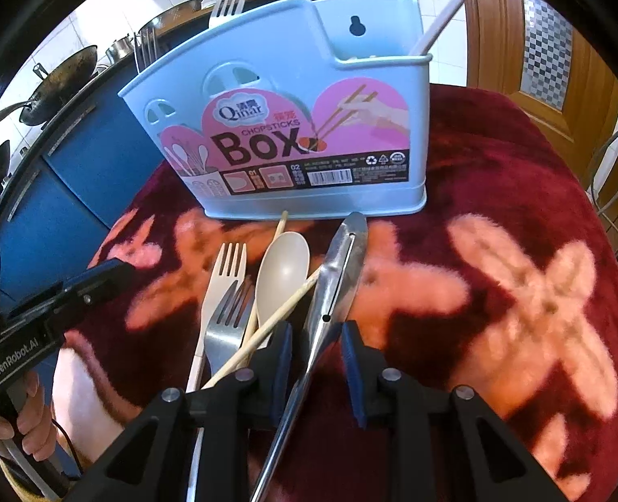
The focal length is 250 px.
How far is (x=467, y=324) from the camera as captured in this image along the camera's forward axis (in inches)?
4.11

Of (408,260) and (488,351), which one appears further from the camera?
(408,260)

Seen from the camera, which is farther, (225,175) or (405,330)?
(225,175)

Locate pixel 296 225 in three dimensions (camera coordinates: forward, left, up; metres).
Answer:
(0.177, 0.009, 0.018)

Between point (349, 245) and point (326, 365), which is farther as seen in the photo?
point (349, 245)

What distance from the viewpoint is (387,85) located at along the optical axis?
0.302 feet

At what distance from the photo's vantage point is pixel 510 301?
104 millimetres

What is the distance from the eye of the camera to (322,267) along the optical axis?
0.13m

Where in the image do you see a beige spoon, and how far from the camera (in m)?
(280, 272), 0.142 m

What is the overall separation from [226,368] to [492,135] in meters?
0.31

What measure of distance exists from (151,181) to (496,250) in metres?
0.41

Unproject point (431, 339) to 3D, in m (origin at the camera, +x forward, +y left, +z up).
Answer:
(0.106, -0.060, -0.043)

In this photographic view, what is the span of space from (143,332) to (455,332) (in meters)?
0.21

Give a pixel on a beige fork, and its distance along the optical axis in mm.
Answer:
[221,284], 156 mm

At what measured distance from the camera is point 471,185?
16.0 centimetres

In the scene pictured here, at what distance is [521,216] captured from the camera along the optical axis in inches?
5.26

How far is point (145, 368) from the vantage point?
0.13 metres

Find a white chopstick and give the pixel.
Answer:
(439, 19)

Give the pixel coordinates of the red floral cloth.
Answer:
[516,267]

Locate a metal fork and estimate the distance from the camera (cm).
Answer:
[223,329], 13.1 cm

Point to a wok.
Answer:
[59,82]

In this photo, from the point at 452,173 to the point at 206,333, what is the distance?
214mm

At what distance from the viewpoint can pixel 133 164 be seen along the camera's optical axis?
47.5 centimetres
